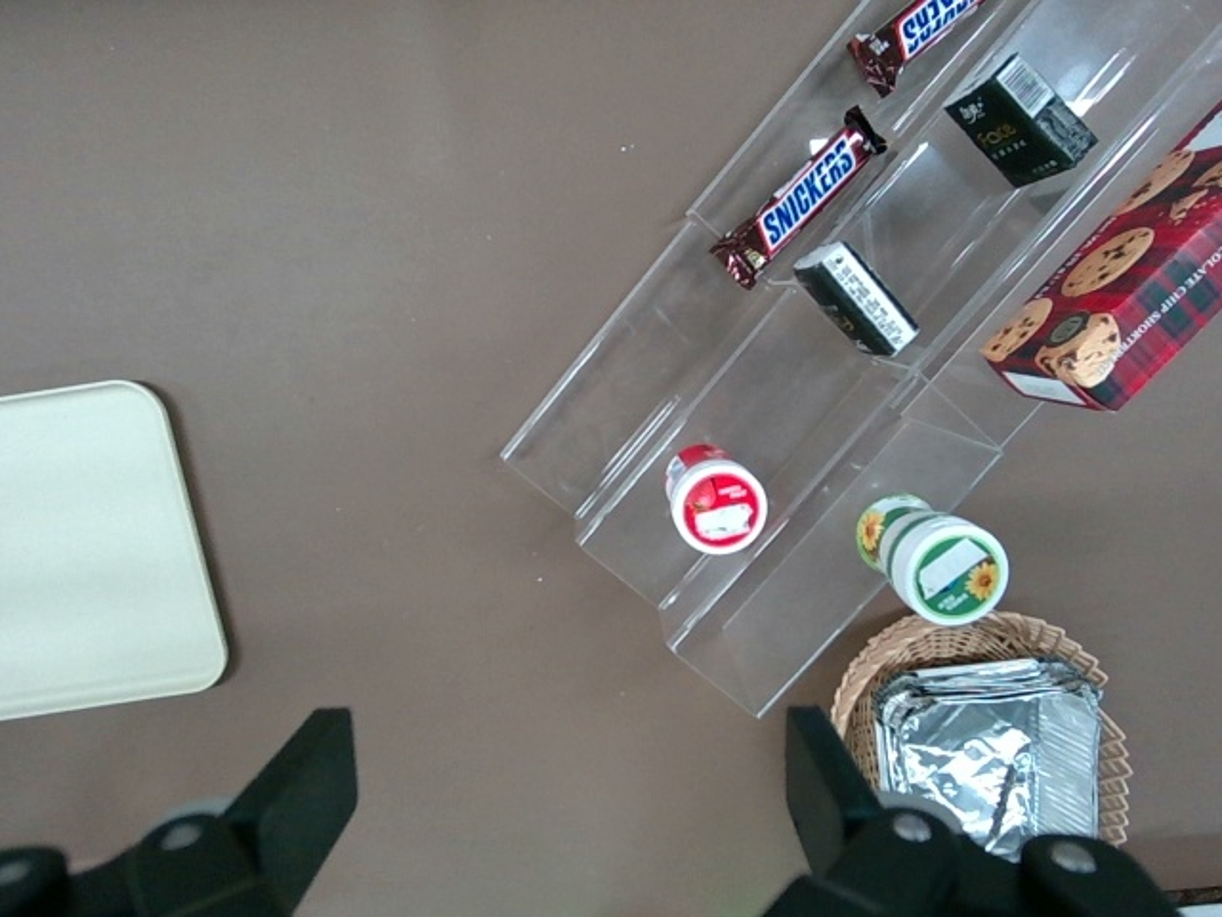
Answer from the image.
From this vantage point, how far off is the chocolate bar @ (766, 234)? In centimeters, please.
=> 50.5
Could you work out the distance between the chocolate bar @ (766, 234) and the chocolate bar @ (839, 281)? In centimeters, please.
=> 9.8
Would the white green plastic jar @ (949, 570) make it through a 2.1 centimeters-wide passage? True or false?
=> false
